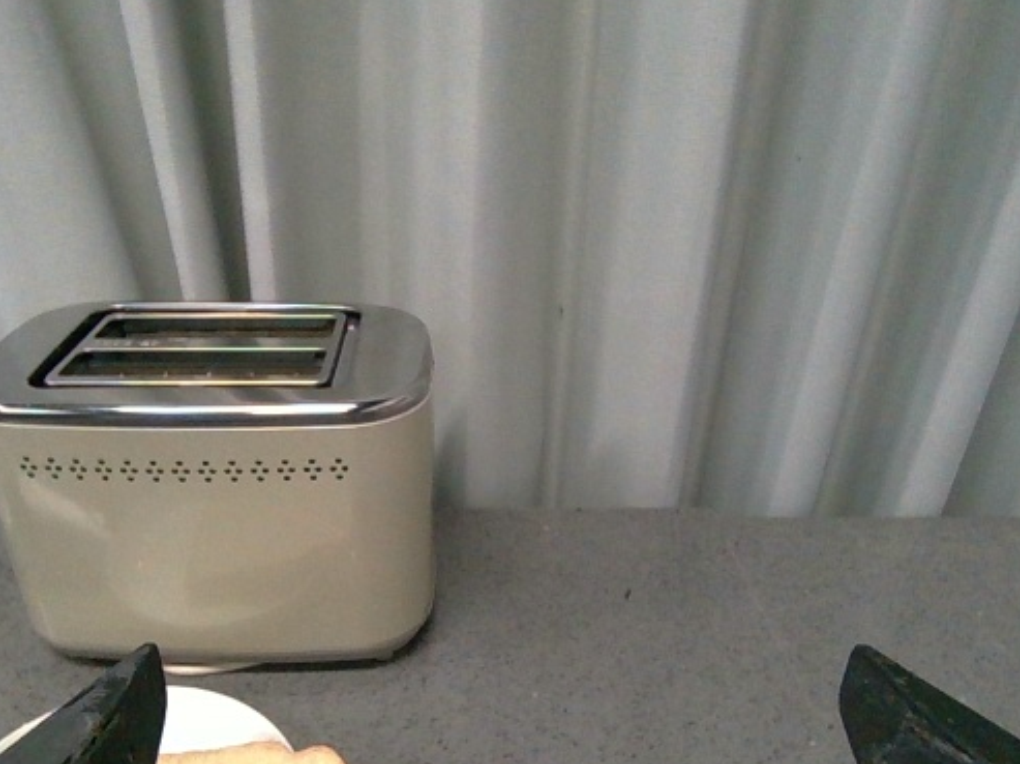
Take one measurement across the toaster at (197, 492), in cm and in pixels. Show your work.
Physical span: about 22.4 cm
Endpoints: (197, 303), (197, 663)
Span in pixels = 663 - 303 = 360 px
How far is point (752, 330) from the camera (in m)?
0.630
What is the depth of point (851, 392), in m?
0.632
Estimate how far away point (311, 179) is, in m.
0.577
